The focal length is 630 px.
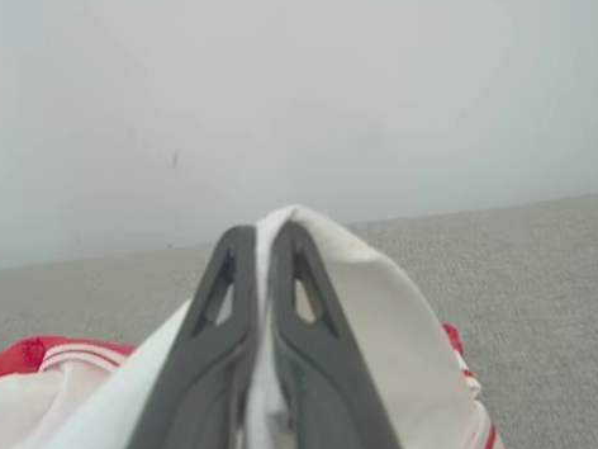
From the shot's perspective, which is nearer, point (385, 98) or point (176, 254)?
point (176, 254)

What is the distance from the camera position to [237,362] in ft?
0.260

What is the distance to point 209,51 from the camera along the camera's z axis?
1.696 ft

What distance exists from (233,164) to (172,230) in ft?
0.304

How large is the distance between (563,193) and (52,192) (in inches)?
18.50

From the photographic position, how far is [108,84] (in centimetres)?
53.4

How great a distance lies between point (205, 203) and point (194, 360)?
0.508 m

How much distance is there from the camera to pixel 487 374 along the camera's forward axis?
258mm

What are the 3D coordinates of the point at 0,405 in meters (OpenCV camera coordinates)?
(-0.120, 0.073, 0.244)

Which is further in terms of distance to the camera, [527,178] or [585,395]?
[527,178]

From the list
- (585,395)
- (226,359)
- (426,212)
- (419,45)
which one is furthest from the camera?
(426,212)

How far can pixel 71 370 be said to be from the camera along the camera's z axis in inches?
10.32

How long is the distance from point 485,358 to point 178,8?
0.378 metres

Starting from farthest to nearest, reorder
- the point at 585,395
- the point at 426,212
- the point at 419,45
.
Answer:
the point at 426,212
the point at 419,45
the point at 585,395

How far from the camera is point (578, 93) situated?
0.513 metres

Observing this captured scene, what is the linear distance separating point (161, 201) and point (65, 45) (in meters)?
0.159

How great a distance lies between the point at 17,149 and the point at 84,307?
0.882ft

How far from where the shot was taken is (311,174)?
560 millimetres

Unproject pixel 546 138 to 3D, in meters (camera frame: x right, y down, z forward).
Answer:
(0.213, -0.073, 0.531)

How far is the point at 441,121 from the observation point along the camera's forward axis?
53.0cm

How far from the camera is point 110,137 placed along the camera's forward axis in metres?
0.556

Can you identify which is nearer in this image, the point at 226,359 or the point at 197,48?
the point at 226,359

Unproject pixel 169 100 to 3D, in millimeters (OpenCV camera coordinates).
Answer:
(-113, -108, 538)
